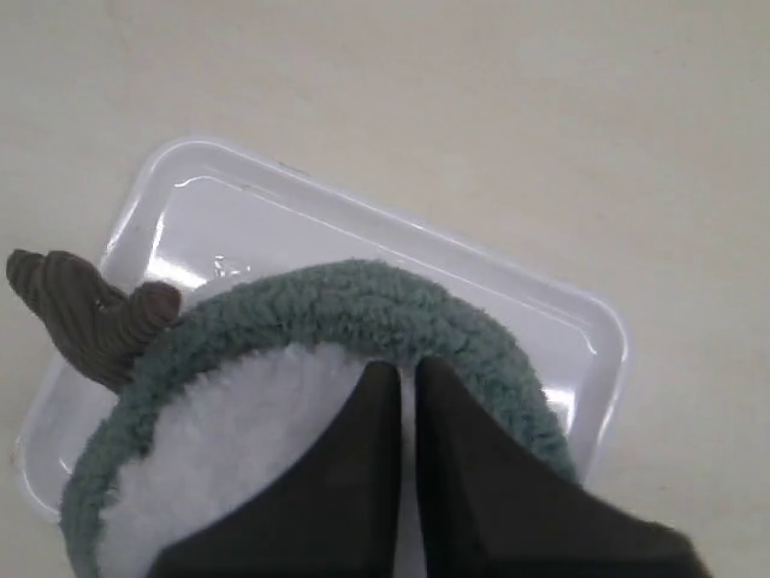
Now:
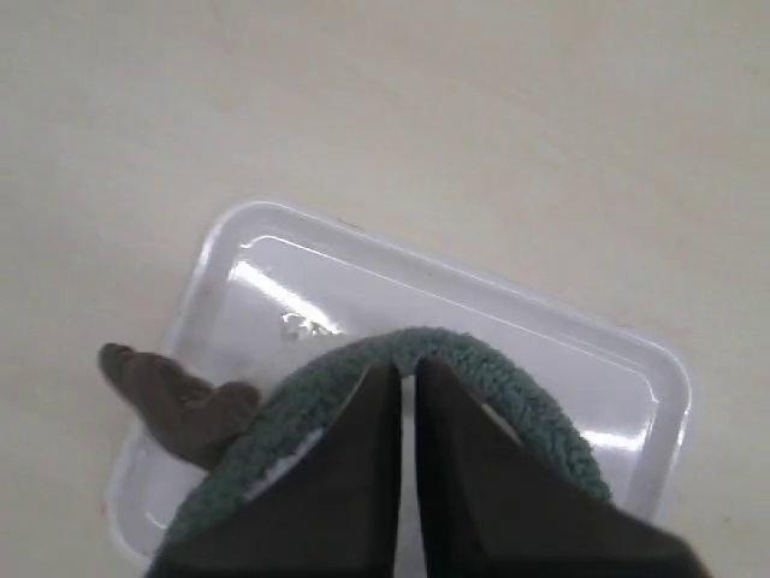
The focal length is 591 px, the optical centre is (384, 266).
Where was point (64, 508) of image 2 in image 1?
out of view
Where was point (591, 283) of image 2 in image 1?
[524, 242]
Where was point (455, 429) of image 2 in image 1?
on the gripper
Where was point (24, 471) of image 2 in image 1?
out of view
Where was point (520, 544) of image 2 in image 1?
on the gripper
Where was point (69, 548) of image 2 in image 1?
out of view
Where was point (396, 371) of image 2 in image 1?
on the gripper
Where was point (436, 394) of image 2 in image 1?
on the gripper
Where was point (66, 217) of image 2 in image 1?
out of view
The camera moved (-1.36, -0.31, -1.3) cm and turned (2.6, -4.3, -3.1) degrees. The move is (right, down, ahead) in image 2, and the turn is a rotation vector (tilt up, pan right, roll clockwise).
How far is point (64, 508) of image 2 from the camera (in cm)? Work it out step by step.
Match in image 1: out of view, so can't triangulate
Depth ≈ 30.4 cm
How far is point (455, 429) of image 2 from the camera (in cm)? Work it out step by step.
Match in image 1: it moves with the camera, so can't triangulate
Depth ≈ 8.6 cm
